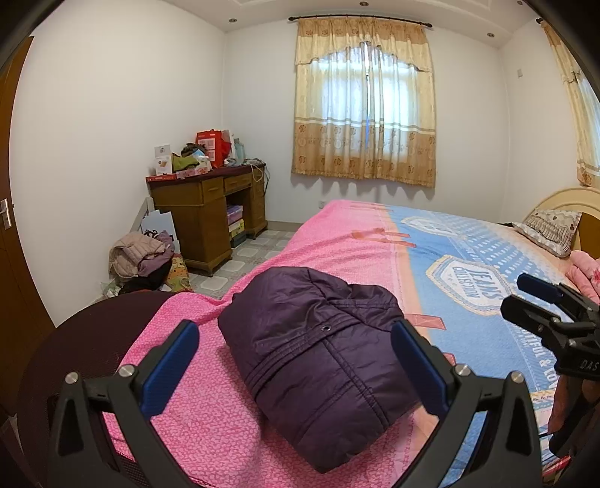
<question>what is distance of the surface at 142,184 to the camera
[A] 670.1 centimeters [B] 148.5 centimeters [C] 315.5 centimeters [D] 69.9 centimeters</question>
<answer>[B]</answer>
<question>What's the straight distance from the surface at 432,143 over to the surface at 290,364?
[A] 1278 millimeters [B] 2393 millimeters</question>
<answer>[B]</answer>
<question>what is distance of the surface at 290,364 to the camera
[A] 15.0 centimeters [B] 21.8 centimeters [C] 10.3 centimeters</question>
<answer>[B]</answer>
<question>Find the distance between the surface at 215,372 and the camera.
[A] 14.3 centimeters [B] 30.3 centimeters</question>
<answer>[B]</answer>
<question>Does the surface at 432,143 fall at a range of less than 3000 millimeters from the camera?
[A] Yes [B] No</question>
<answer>[A]</answer>
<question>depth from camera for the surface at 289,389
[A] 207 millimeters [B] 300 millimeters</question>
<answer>[A]</answer>
